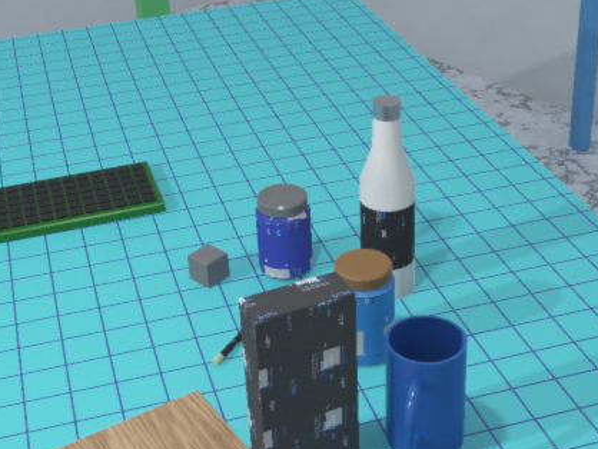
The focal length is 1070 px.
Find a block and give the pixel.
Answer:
(208, 266)

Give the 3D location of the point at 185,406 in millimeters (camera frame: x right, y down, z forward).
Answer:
(-112, 179, 1055)

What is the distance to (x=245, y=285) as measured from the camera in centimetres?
123.6

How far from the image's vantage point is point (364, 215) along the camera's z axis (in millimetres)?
1160

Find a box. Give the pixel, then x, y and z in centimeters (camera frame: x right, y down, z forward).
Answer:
(301,375), at (0.2, 12.8, 91.5)

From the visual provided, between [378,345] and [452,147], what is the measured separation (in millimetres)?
504

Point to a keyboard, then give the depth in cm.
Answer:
(17,212), 137.2 cm

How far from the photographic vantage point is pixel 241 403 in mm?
1058

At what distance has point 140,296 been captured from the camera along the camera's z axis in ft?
4.019

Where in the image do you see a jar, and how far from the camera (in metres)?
(283, 230), 1.201 metres

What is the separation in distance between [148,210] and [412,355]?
504 millimetres

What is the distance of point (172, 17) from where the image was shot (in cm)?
203.6

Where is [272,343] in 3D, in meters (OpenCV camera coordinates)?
(-0.022, 0.099, 0.886)

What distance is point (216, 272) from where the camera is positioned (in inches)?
48.50

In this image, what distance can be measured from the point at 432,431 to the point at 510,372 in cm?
15.7

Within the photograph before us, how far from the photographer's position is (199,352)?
3.711 feet

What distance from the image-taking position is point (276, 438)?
0.937m
